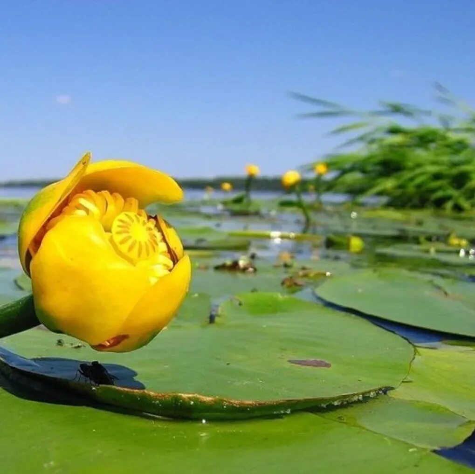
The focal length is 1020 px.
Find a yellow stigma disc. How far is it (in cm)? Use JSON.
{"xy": [134, 237], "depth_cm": 19.8}
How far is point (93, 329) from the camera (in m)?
0.195
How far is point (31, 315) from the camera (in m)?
0.203
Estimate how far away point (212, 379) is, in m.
0.230
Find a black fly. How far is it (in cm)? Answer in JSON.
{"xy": [96, 374], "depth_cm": 21.8}
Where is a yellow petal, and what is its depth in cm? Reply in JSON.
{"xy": [84, 281], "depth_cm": 19.1}
